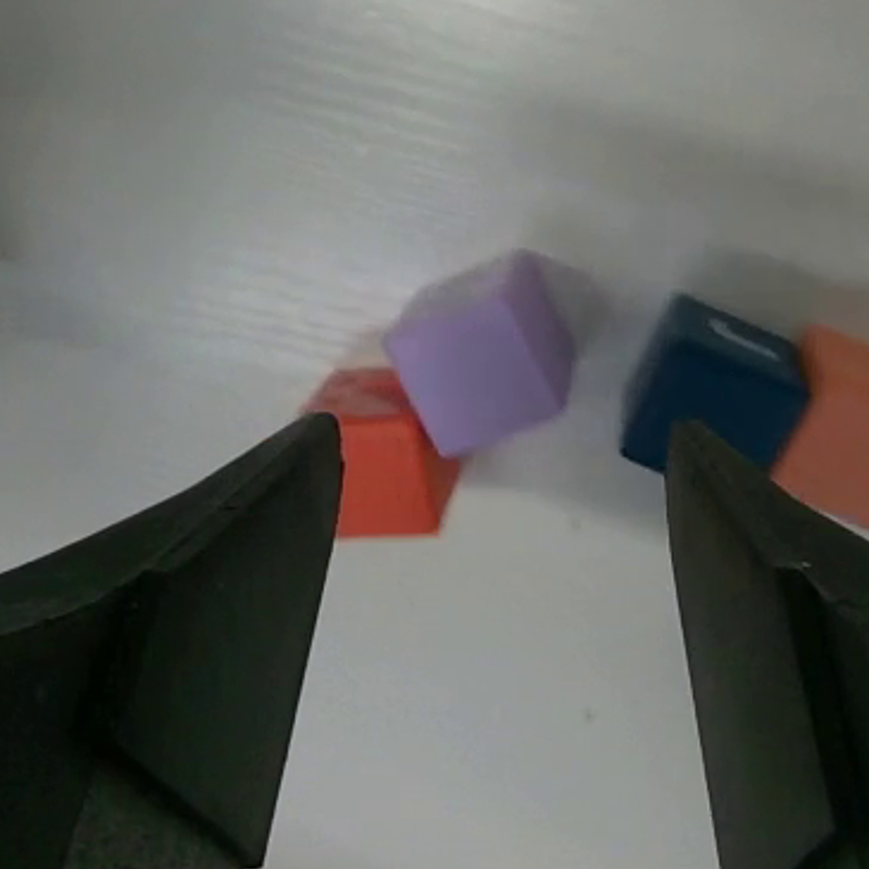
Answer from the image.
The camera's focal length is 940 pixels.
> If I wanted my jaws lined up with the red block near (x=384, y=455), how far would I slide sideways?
Left: 2.7 cm
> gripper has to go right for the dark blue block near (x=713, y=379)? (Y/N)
Y
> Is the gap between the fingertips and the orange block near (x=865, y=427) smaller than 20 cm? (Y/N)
Y
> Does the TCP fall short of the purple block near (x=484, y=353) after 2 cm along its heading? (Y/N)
Y
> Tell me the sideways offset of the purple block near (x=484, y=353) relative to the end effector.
Left: 0.5 cm
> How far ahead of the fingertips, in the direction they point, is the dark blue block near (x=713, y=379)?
3.0 cm
